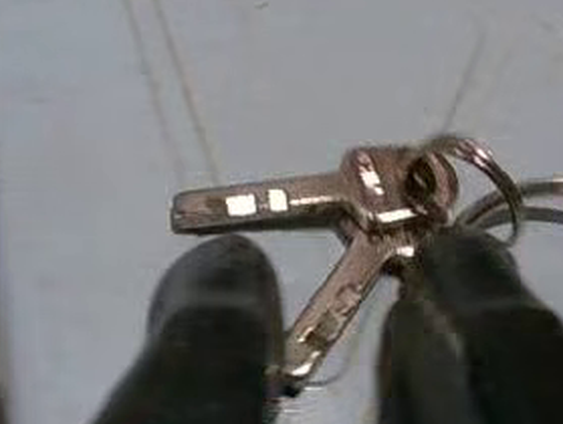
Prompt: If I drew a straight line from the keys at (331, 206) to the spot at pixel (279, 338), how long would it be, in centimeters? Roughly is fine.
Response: The distance is about 3 centimeters.

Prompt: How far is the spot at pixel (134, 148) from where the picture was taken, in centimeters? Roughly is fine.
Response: About 12 centimeters.

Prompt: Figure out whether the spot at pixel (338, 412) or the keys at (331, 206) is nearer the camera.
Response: the spot at pixel (338, 412)

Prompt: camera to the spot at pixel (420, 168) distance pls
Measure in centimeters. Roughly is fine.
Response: Maybe 13 centimeters.

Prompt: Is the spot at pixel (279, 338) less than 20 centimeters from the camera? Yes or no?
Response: Yes

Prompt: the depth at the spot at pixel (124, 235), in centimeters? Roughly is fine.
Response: Looks like 11 centimeters.

